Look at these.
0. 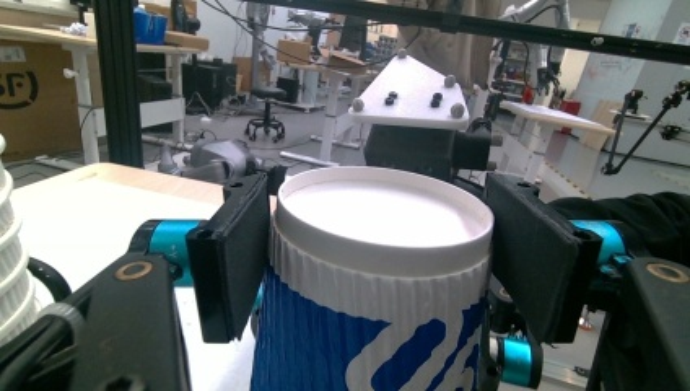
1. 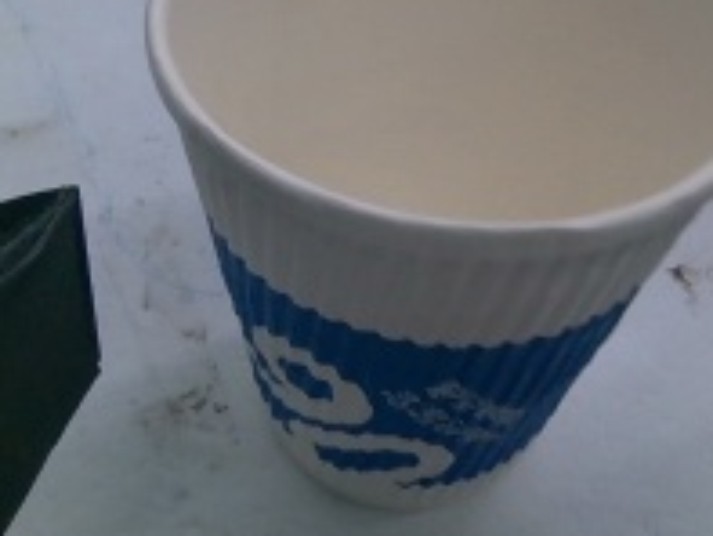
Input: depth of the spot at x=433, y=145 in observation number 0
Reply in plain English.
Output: The depth is 0.160 m.
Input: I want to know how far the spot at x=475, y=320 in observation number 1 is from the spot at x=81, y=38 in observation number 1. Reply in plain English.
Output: approx 0.197 m
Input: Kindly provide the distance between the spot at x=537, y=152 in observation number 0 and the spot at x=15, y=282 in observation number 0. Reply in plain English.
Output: I'd say 2.963 m.
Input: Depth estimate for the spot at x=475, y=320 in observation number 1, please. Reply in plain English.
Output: Somewhere near 0.092 m.
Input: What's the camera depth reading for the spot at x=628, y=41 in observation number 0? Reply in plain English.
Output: Estimated at 0.829 m.
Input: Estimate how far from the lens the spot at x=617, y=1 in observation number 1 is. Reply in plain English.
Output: The camera is 0.122 m from the spot at x=617, y=1 in observation number 1.
